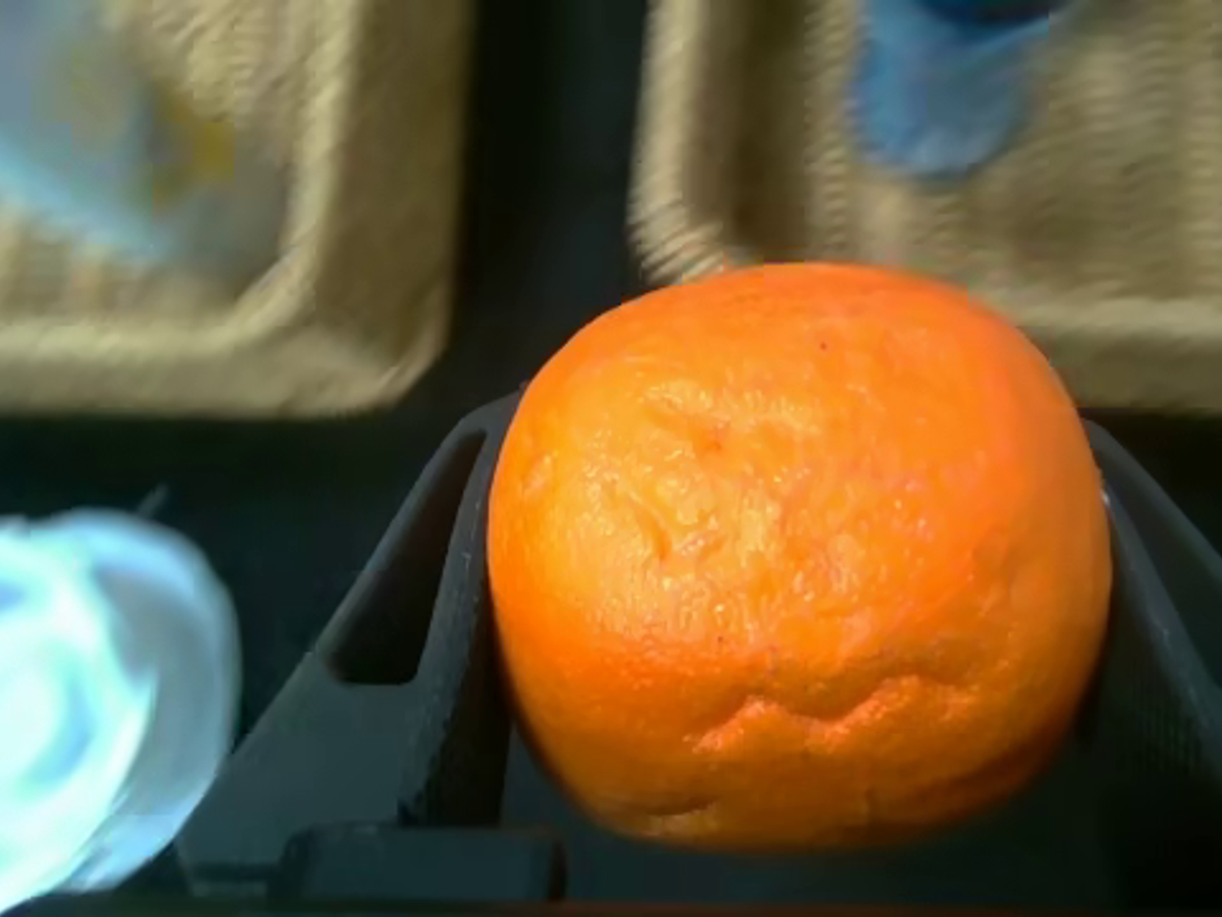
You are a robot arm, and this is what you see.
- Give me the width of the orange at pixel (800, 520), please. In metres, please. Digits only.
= 0.062
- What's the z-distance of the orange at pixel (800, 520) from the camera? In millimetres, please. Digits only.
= 71
